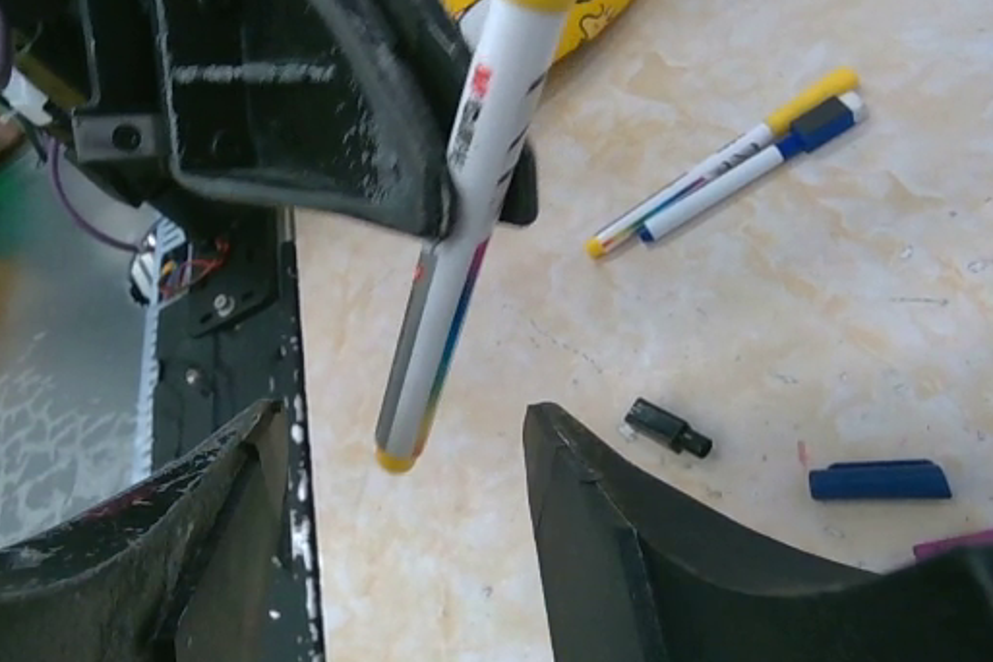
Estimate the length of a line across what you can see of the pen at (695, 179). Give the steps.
Physical size: about 14.1 cm
Opposite edges: (588, 251), (855, 72)
Size in the image = sqrt((855 - 588)^2 + (251 - 72)^2) = 321 px
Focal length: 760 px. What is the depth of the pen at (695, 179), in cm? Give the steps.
Distance = focal length * physical size / size in the image = 760 * 14.1 / 321 = 33.4 cm
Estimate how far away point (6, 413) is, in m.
0.58
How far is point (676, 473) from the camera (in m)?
0.30
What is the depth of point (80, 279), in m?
0.62
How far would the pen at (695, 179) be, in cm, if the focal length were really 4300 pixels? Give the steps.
Distance = focal length * physical size / size in the image = 4300 * 14.1 / 321 = 188.9 cm
